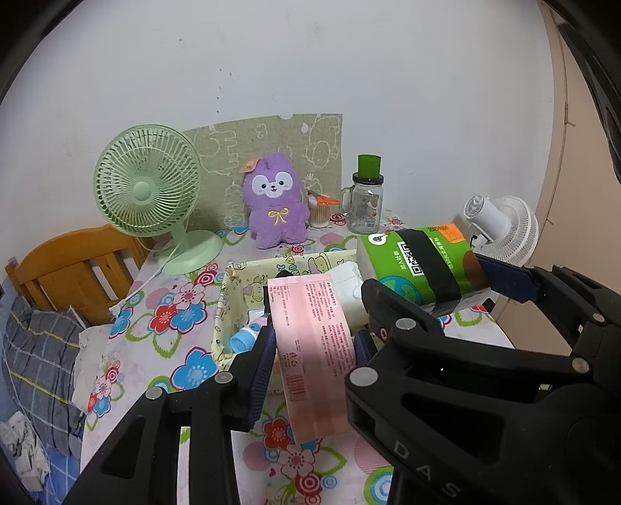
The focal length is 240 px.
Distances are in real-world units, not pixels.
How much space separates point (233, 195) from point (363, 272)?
53.7cm

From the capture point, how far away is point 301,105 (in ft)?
1.55

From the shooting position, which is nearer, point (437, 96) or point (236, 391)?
point (236, 391)

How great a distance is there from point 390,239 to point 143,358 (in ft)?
1.28

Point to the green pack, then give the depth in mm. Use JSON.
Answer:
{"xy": [415, 256], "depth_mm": 122}

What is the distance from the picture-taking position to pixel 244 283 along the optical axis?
333 mm

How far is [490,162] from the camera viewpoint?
0.64m

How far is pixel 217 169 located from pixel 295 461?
0.61m

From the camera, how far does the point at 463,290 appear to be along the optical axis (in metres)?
0.11

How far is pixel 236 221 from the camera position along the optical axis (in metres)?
0.62

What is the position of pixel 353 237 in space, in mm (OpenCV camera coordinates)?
(97, -83, 556)

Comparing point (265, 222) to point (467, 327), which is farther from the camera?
point (265, 222)

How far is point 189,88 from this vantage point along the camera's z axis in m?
0.38

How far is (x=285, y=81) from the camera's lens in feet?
1.40

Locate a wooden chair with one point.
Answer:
(74, 268)

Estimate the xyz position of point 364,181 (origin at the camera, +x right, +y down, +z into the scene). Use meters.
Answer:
(0.113, -0.197, 0.487)

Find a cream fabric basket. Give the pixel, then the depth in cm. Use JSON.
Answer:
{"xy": [233, 295], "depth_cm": 30.3}

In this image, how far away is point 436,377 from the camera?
0.06 m

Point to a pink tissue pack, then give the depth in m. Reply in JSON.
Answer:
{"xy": [314, 350], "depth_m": 0.113}

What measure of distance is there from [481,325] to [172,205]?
0.58m

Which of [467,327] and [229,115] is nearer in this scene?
[467,327]
